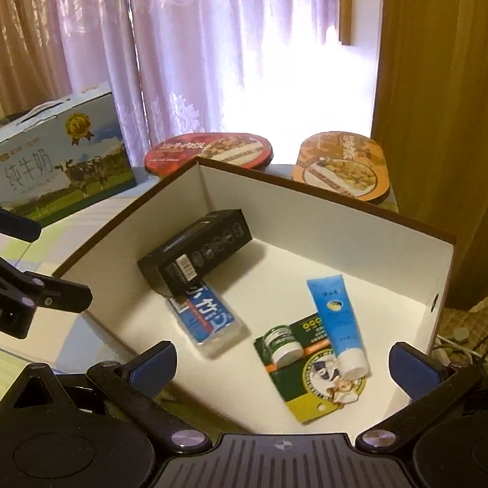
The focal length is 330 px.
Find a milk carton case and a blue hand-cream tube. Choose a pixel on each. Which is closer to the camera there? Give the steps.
Milk carton case: pixel (60, 158), depth ≈ 45.1 cm
Blue hand-cream tube: pixel (328, 292), depth ≈ 38.9 cm
Compare the depths: 38.9 < 45.1
Closer to the camera: blue hand-cream tube
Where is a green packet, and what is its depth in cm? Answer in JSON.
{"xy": [311, 386], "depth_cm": 31.5}
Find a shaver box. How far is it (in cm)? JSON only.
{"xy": [178, 264], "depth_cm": 34.5}
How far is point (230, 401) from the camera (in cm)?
31.1
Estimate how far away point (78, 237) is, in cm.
48.9
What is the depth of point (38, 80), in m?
1.139
